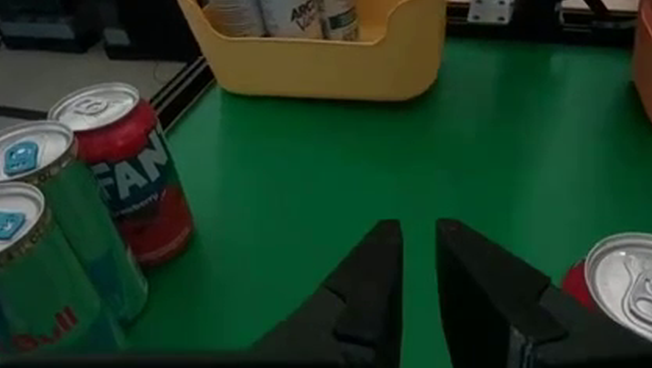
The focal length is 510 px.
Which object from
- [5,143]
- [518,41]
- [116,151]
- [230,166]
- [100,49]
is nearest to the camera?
[5,143]

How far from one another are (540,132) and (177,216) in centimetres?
32.9

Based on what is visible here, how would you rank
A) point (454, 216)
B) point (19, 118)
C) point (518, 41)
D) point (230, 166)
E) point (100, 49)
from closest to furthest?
1. point (454, 216)
2. point (230, 166)
3. point (518, 41)
4. point (19, 118)
5. point (100, 49)

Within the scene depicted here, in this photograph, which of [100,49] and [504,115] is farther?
[100,49]

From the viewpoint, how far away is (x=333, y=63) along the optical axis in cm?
46.7

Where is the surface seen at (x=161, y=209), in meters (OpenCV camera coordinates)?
(-0.112, 0.017, 0.359)

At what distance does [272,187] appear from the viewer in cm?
44.1

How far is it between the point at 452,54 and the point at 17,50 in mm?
2827

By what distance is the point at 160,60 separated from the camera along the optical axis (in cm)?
253.0

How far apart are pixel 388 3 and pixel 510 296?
555mm

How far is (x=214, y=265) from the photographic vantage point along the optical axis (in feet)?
1.252

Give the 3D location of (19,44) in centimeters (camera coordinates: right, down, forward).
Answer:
(-162.2, -74.3, 277.0)

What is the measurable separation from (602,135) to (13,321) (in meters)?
0.463

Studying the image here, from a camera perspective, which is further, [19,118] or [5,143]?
[19,118]

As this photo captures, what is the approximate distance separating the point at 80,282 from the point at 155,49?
8.067 feet

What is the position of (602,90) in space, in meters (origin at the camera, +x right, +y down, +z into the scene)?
(0.293, -0.099, 0.508)

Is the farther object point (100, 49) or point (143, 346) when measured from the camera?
point (100, 49)

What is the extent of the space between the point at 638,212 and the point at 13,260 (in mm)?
404

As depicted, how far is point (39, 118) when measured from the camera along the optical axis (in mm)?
2201

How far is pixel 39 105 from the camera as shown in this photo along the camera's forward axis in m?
2.281

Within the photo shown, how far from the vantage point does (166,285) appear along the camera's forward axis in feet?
1.222

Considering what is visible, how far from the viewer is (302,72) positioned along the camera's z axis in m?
0.490

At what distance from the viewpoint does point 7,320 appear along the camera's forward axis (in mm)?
239
